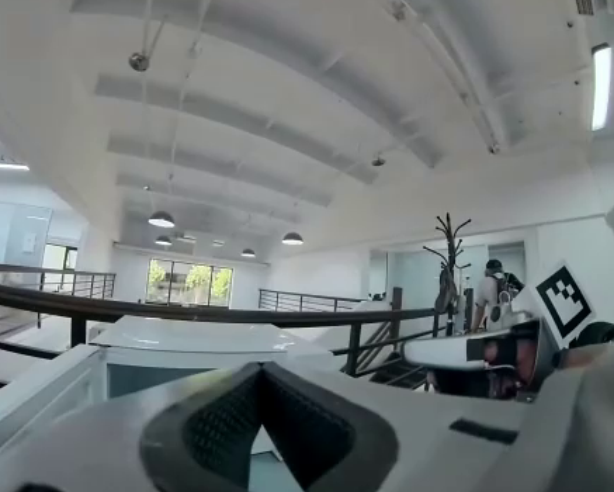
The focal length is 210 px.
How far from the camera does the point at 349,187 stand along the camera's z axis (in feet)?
16.868

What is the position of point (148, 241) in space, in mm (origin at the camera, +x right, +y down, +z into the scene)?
(-4077, -185, 4550)

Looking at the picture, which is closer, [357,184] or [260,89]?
[260,89]

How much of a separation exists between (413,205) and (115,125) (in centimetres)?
580.7

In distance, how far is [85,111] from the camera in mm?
1800

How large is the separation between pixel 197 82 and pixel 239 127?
93.5 centimetres

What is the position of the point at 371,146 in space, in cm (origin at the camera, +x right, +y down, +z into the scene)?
(119.8, -176.5, 372.4)

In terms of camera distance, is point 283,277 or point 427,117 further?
point 283,277

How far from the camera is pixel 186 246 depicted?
511.8cm

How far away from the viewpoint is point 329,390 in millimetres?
73

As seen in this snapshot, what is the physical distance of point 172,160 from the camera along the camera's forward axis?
3433 mm

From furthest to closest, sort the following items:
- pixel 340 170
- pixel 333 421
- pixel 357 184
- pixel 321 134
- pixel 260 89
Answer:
pixel 357 184, pixel 340 170, pixel 321 134, pixel 260 89, pixel 333 421

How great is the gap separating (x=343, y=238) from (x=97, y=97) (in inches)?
218.27

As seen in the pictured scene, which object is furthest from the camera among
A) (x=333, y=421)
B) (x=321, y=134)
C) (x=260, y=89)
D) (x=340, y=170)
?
(x=340, y=170)

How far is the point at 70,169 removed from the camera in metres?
1.895

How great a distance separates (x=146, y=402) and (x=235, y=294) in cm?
568.8

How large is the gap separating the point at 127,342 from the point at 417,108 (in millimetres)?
3823

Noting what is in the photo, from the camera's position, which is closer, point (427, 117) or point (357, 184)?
point (427, 117)

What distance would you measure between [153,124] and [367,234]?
476.9 centimetres

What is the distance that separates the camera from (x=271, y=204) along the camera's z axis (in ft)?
18.580

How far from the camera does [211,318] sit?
746 millimetres

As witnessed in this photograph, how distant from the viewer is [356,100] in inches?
102.02

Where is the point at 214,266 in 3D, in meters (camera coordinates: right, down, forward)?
(-2.473, 0.540, 5.322)
